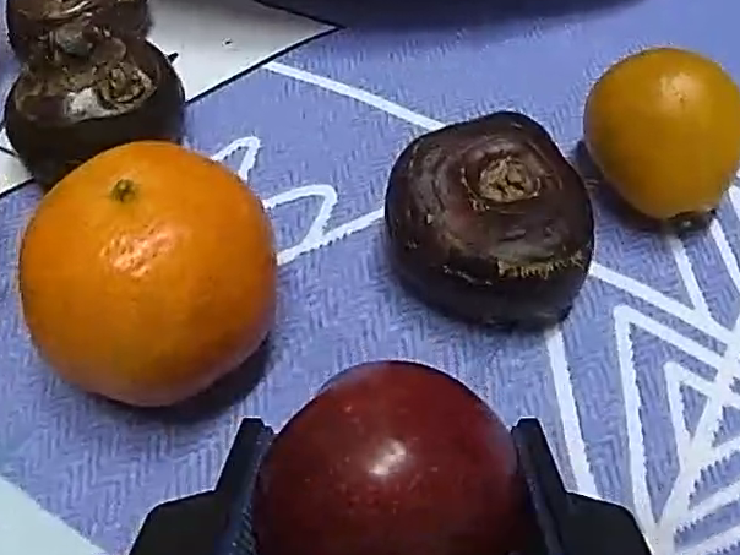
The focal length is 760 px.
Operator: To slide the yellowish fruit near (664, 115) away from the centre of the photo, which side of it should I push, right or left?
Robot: Left
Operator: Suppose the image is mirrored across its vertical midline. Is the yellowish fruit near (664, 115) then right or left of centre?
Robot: Left
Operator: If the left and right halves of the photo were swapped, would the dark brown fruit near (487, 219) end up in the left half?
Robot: Yes
